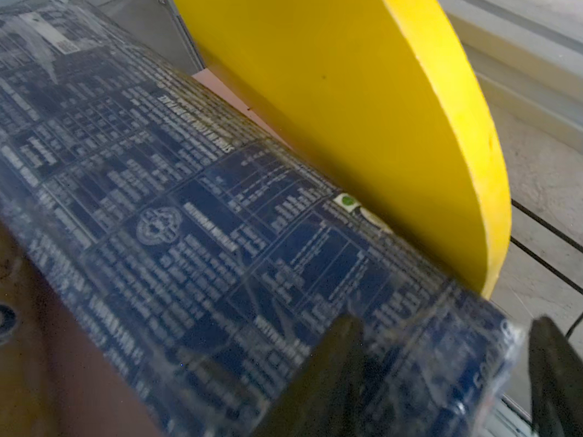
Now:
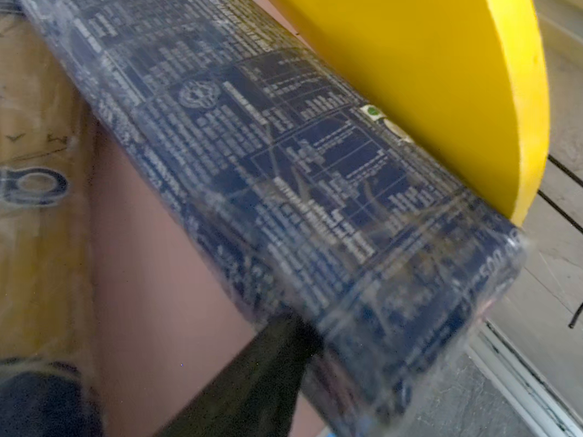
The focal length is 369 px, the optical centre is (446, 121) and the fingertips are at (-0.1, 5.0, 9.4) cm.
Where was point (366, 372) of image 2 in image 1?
out of view
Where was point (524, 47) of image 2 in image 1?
[479, 137]
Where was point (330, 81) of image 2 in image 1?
[299, 173]
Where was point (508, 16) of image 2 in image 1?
[461, 112]
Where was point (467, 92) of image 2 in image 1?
[429, 177]
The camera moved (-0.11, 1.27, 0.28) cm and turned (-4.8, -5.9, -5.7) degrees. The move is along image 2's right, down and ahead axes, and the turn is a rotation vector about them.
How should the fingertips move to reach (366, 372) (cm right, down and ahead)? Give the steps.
Same point in image 1: out of view, so can't triangulate
Estimated depth ≈ 7.8 cm
Right of the camera ≈ -1.7 cm
Down from the camera ≈ 5.0 cm
From the fingertips = (right, down, depth) - fingertips = (-1.7, 5.0, 7.8) - (-0.1, 5.0, 9.4) = (-1.6, 0.0, -1.6) cm
Between the fingers? yes
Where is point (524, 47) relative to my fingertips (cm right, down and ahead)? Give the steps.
Same point in image 1: (479, 137)
Lens distortion: small, but non-square pixels can throw off triangulation
Estimated depth ≈ 8.3 cm
Right of the camera = (x - centre x) × depth / focal length = (524 - 446) × 8.3 / 369 = 1.8 cm
Down from the camera = (y - centre y) × depth / focal length = (47 - 121) × 8.3 / 369 = -1.7 cm
From the fingertips = (right, down, depth) - fingertips = (1.8, -1.7, 8.3) - (-0.1, 5.0, 9.4) = (1.9, -6.7, -1.1) cm
Between the fingers? no
